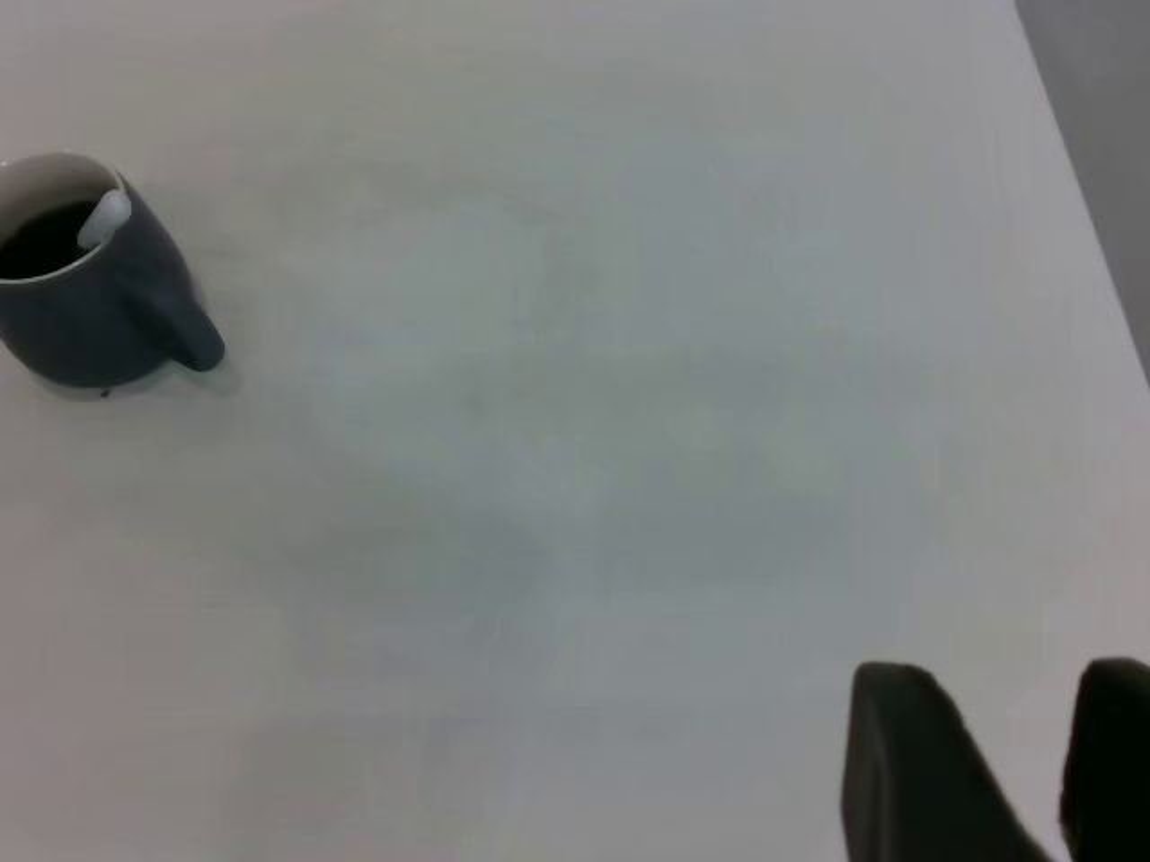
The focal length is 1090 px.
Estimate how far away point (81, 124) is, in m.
0.635
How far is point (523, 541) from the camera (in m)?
0.508
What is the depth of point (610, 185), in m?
0.613
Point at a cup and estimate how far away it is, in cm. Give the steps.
Position in the image: (81, 324)
Edges: (113, 167), (113, 388)
Apparent size = 388 − 167 = 221 px
True size ≈ 11.2 cm
Distance from the camera = focal length × true size / apparent size = 1090 × 11.2 / 221 = 55.2 cm
